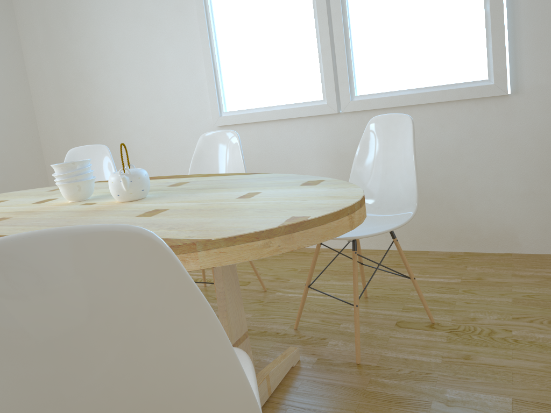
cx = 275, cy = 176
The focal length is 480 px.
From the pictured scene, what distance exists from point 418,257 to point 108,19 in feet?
9.33

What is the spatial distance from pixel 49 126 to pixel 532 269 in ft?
12.6

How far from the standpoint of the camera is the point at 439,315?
6.89 ft

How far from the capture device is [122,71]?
3.70 m

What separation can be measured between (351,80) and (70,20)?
241 centimetres

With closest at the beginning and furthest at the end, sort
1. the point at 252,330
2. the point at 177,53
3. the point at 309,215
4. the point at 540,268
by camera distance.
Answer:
the point at 309,215, the point at 252,330, the point at 540,268, the point at 177,53

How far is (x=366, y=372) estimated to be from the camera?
1.75 metres

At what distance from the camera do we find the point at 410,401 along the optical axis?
1.56 m

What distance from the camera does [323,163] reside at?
3118mm

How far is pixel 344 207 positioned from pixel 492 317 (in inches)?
47.7

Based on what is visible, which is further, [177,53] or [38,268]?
[177,53]

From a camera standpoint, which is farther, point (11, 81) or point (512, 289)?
point (11, 81)

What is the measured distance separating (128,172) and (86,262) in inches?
46.1

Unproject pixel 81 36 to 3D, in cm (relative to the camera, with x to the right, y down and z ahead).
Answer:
(-155, -112, 382)

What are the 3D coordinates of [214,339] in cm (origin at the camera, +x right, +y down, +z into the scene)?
(-8, 23, 66)

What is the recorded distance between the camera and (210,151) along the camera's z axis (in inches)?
105

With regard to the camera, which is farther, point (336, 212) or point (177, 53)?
point (177, 53)

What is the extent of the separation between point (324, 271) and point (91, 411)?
2232 millimetres

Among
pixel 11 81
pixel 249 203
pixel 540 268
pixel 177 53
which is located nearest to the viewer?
pixel 249 203

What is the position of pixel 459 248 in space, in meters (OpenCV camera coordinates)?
(1.10, 0.43, 2.84)

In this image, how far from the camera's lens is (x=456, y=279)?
245cm

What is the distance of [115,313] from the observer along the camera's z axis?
60 cm

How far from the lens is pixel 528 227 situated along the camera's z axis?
8.70 ft
